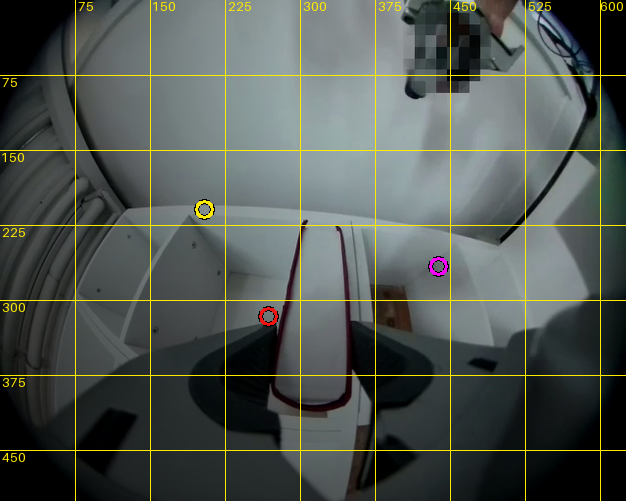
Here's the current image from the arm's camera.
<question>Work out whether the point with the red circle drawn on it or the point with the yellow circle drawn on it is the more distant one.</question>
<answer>Probably the point with the red circle drawn on it.</answer>
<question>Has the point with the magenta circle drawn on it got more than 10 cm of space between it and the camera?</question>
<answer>yes</answer>
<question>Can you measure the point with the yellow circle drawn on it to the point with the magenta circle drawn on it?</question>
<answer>Around 55.2 cm.</answer>
